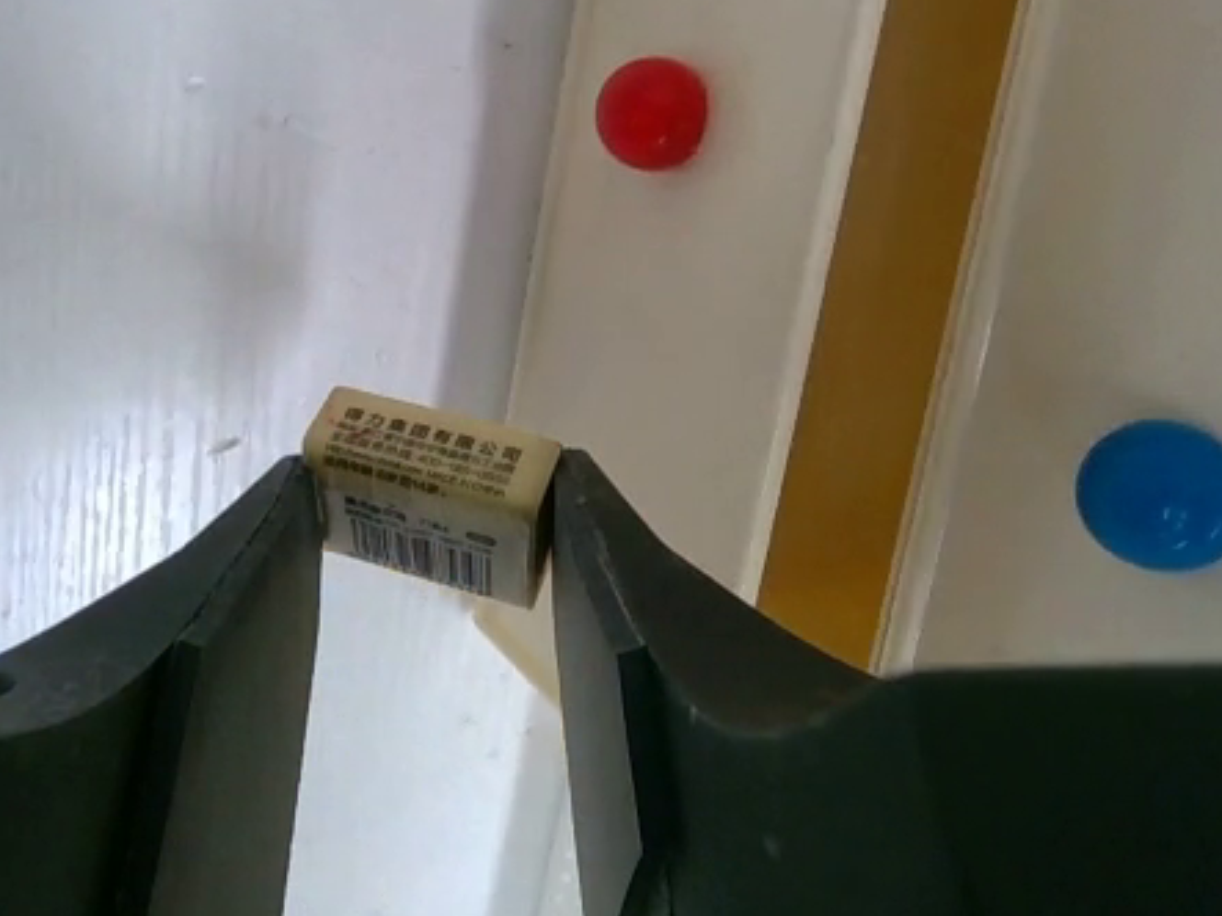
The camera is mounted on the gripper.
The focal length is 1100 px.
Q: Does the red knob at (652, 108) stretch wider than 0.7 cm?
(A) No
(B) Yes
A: (B) Yes
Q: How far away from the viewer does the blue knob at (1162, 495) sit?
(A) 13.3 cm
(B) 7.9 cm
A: (A) 13.3 cm
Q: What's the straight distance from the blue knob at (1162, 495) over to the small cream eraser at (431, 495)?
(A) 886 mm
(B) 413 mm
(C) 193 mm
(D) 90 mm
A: (D) 90 mm
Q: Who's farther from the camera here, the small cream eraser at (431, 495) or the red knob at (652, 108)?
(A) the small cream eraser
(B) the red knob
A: (B) the red knob
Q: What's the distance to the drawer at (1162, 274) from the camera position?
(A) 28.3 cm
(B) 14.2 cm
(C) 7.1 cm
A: (B) 14.2 cm
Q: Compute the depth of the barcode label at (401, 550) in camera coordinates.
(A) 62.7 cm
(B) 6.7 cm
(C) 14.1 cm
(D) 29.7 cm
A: (C) 14.1 cm
